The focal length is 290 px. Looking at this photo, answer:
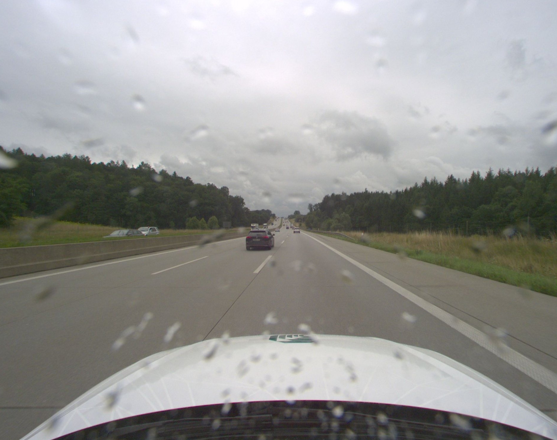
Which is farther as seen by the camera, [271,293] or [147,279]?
[147,279]

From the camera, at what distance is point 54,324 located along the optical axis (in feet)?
16.0

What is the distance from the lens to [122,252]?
16.6 m

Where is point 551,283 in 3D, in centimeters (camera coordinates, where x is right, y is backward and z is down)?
(640, -647, 146)

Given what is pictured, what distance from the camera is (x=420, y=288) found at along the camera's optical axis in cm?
684

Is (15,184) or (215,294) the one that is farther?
(15,184)

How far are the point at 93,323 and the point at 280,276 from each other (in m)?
5.07

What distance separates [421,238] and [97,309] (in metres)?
23.0

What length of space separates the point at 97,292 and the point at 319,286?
541 centimetres

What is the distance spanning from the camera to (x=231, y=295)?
648 cm

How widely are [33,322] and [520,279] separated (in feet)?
34.2

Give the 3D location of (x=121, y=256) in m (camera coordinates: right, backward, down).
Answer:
(-8.73, -16.45, 2.04)

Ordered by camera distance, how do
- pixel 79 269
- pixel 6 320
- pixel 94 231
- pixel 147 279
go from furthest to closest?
pixel 94 231 → pixel 79 269 → pixel 147 279 → pixel 6 320

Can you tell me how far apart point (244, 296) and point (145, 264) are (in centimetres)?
823

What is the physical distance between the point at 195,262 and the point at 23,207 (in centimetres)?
4894

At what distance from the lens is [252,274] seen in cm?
933

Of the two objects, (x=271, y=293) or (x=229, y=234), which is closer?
(x=271, y=293)

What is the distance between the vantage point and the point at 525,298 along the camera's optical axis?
5.68 m

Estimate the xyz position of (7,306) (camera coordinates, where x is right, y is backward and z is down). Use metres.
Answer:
(-5.50, -6.04, 1.74)

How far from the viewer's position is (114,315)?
5173 millimetres

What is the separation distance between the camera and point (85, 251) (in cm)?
1371

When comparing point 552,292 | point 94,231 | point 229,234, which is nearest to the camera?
point 552,292

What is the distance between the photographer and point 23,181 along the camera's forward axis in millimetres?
46254
